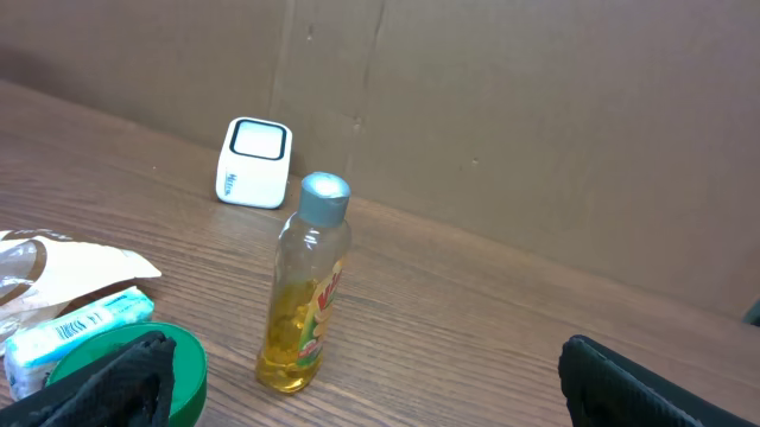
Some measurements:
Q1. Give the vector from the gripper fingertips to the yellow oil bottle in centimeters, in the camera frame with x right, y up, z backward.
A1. (-4.4, -1.6, -15.1)

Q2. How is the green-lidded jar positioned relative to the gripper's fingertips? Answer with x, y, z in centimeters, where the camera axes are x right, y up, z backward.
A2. (-9.1, -4.6, -9.3)

